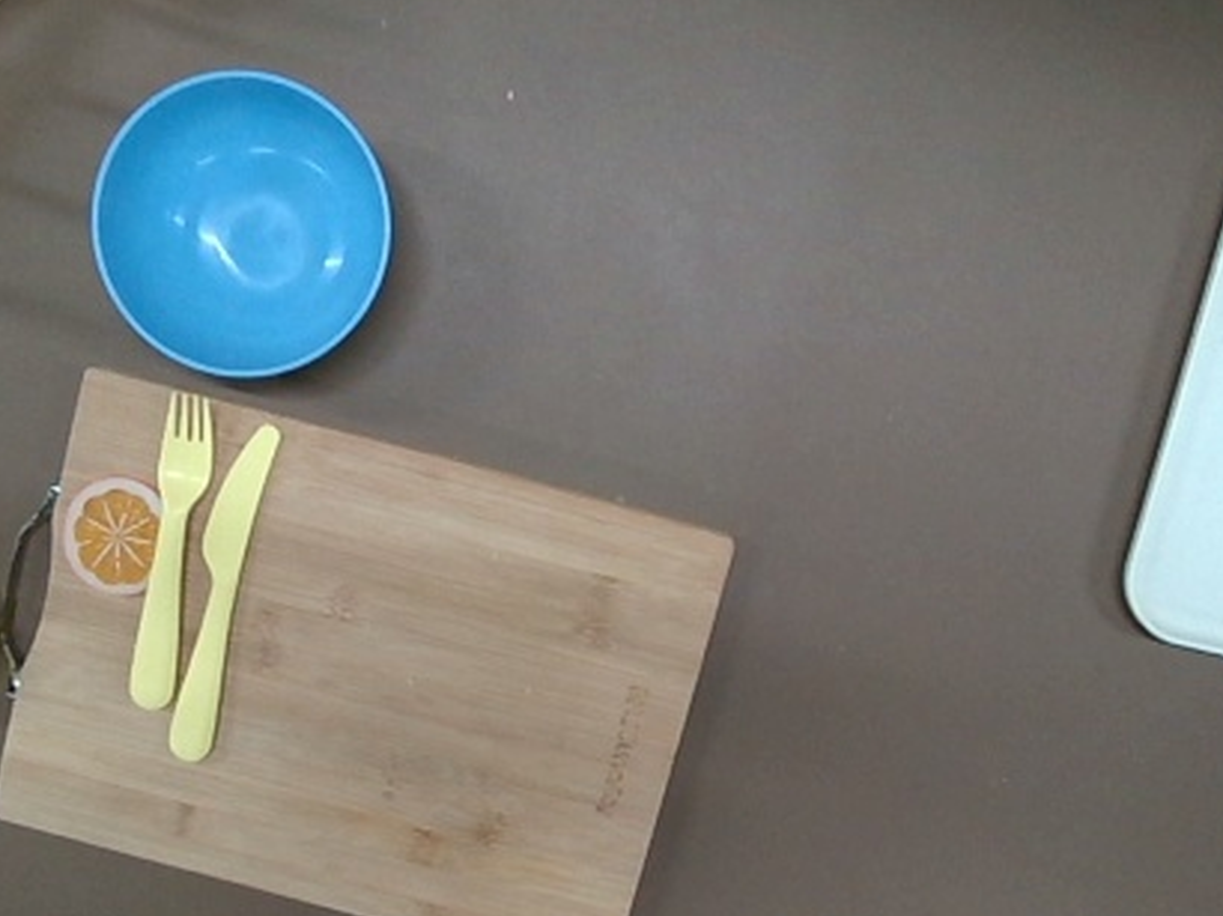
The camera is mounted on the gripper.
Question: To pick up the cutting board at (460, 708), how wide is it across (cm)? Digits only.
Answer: 32.4

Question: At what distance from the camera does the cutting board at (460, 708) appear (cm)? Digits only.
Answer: 57.9

